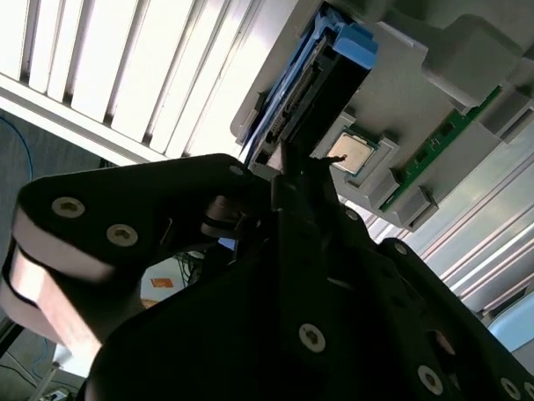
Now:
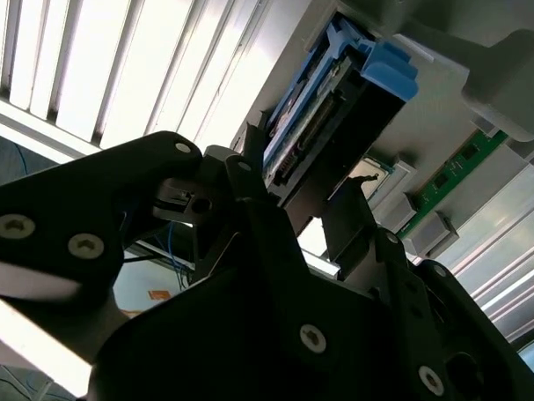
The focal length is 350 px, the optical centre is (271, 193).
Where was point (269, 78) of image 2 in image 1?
[265, 63]
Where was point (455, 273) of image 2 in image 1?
[438, 245]
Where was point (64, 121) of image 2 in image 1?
[78, 104]
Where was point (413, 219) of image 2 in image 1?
[397, 192]
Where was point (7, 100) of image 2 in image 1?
[26, 84]
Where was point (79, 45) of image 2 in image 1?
[93, 34]
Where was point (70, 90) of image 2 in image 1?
[84, 75]
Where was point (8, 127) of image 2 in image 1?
[27, 110]
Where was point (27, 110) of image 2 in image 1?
[45, 93]
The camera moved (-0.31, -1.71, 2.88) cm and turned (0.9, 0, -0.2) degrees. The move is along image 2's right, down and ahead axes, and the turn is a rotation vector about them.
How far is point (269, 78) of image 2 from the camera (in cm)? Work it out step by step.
Match in image 1: (265, 63)
Lens distortion: small
Without the rotation = (265, 63) rotated by (-0.9, 0, 0.2) degrees = (265, 69)
Parallax in y = 69 - 78 = -9 px, too small to triangulate
Depth by eye ≈ 25.8 cm
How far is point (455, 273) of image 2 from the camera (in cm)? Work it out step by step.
Match in image 1: (438, 245)
Lens distortion: small
Without the rotation = (438, 245) rotated by (-0.9, 0, 0.2) degrees = (438, 251)
Parallax in y = 251 - 273 = -22 px
Pixels from centre = 251 - 193 = 58 px
Depth = (focal length * move down - pixels from centre * move ahead) / parallax = (350 * (-1.71) - 58 * 2.88) / (-22) = (-598.5 - 167.04) / (-22) = -765.54 / (-22) = 34.8 cm
